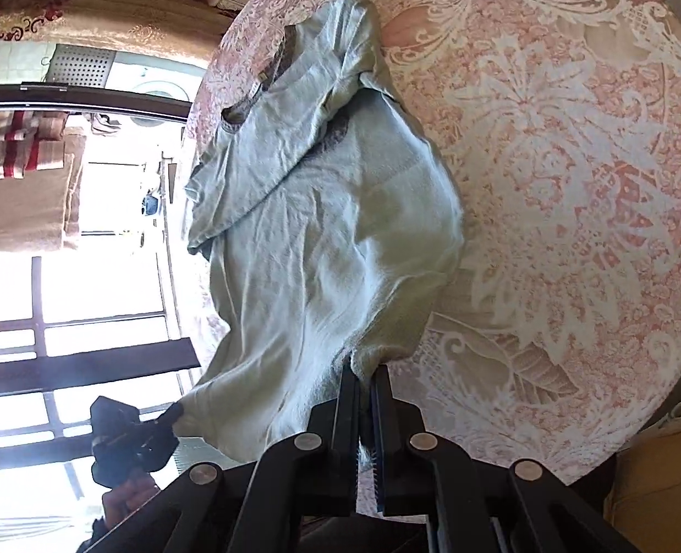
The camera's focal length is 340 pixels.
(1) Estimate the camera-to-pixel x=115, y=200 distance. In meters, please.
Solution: 2.385 meters
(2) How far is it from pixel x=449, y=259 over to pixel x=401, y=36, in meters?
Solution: 0.196 meters
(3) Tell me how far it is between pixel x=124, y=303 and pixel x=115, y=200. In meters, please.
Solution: 0.891 meters
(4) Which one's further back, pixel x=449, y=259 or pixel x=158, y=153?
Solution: pixel x=158, y=153
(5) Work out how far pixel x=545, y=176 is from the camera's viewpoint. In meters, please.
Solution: 0.170 meters
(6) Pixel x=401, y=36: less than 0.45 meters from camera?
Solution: yes
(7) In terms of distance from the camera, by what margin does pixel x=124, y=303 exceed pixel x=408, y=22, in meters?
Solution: 2.041 meters
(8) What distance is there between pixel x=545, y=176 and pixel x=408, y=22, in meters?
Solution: 0.180 meters
